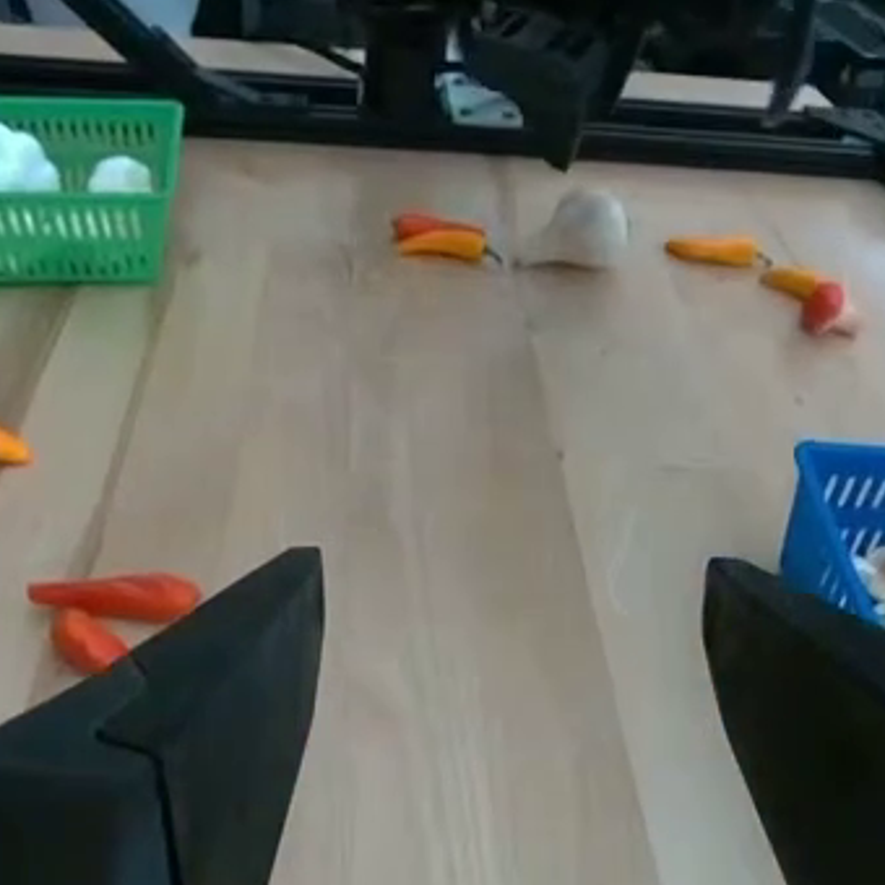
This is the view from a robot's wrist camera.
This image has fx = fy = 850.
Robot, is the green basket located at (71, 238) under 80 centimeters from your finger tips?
yes
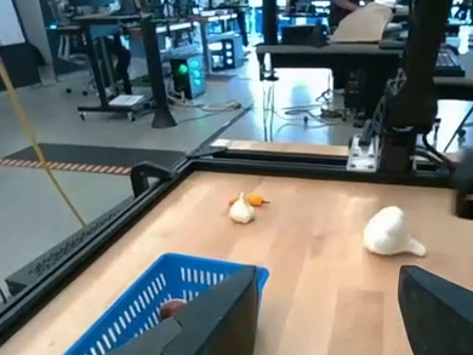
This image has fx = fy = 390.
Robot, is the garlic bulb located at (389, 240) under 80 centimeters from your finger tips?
yes
